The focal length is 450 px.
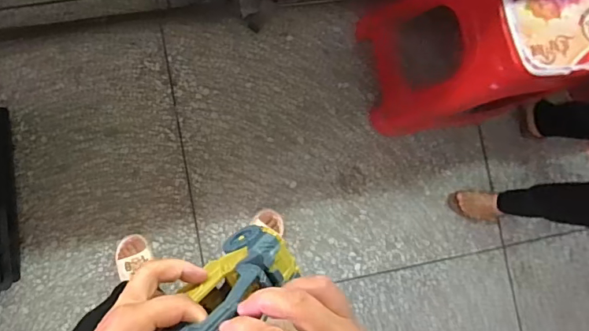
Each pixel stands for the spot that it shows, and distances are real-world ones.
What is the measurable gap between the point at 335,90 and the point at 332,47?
5.00 inches

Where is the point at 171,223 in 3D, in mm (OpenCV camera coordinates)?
(-343, 160, 1203)

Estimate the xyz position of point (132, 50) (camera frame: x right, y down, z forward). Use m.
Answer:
(-0.454, -0.324, 1.196)

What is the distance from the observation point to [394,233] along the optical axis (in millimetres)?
1390

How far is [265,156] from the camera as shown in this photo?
1307 mm

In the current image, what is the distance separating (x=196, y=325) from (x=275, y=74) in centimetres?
107.5

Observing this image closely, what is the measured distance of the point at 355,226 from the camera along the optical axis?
1.364 metres

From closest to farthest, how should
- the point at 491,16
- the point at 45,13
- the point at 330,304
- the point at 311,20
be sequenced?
the point at 330,304, the point at 491,16, the point at 45,13, the point at 311,20

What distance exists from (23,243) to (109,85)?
1.561 feet

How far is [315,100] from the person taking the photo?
53.18 inches

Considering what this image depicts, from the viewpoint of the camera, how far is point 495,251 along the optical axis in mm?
1423

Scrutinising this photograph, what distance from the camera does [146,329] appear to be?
29.6 centimetres

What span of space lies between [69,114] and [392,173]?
934mm

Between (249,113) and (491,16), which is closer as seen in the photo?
(491,16)

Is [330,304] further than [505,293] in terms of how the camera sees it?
No

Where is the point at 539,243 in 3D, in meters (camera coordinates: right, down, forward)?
(0.666, 0.220, 1.443)

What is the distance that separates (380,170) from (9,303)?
1.087m

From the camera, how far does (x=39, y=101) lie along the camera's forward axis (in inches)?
42.99

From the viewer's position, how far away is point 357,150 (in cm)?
138.1

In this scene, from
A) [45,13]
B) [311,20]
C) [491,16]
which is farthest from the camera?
[311,20]

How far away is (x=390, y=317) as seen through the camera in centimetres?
136.4

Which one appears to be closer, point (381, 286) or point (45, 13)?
point (45, 13)

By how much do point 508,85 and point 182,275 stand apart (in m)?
0.861
